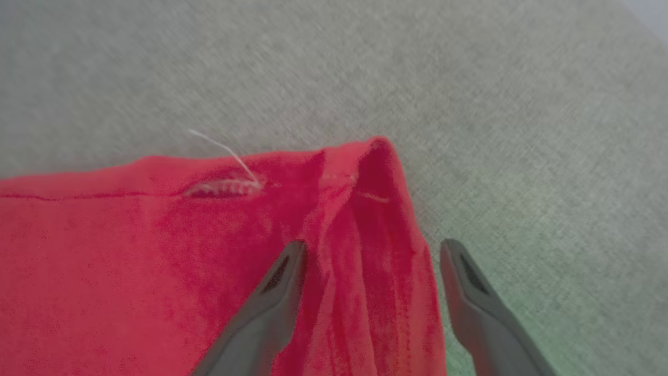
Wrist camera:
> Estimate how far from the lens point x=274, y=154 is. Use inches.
Roughly 4.8 in
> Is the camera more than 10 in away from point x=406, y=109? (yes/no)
No
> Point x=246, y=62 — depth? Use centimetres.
Roughly 13.0 cm
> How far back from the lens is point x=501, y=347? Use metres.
Roughly 0.064 m
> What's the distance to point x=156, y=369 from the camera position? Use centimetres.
Roughly 11.2 cm
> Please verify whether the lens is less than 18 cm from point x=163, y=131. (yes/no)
Yes
